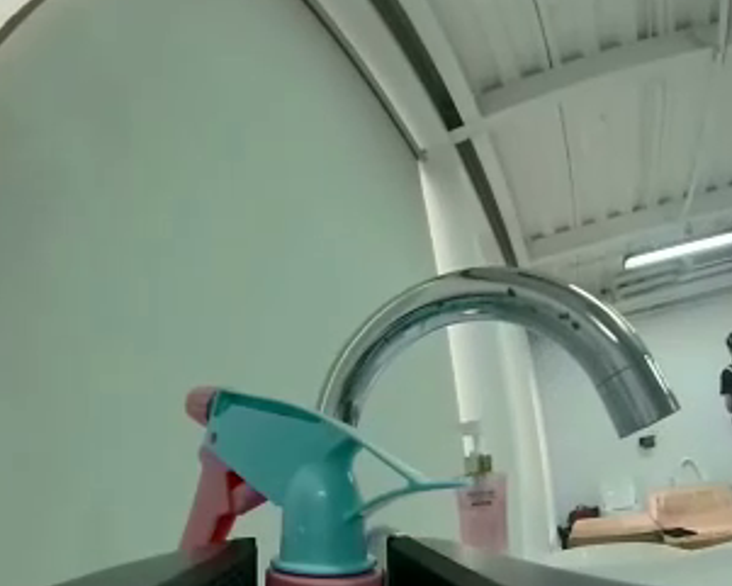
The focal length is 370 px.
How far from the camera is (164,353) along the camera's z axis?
35.3 cm

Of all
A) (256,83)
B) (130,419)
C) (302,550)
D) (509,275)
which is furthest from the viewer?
(256,83)

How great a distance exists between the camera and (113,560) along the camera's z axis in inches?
8.55

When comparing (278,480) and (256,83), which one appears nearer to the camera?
(278,480)

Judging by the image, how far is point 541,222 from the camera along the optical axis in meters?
3.24

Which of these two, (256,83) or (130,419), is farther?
(256,83)

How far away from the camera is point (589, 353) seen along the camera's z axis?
113 millimetres

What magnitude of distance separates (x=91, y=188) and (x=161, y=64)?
293 millimetres

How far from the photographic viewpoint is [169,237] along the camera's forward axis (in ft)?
1.35

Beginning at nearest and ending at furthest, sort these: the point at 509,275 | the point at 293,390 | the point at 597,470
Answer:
the point at 509,275
the point at 293,390
the point at 597,470

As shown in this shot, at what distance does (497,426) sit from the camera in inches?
51.30

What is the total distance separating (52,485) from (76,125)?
0.38 metres

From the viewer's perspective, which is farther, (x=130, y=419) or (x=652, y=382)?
(x=130, y=419)

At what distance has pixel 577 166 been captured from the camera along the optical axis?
2.66 meters

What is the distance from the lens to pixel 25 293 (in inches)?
9.47

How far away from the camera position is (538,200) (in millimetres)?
2986

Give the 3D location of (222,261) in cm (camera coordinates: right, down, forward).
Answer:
(-19.6, -4.7, 48.5)

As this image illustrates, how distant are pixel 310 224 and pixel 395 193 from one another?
753 millimetres

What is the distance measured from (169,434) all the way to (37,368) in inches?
5.67

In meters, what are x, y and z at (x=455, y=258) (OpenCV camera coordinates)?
(0.413, -0.161, 1.699)

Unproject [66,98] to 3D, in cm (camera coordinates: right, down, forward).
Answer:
(-33.1, -24.0, 32.8)

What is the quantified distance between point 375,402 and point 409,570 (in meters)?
0.75

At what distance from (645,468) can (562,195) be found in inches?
118.30
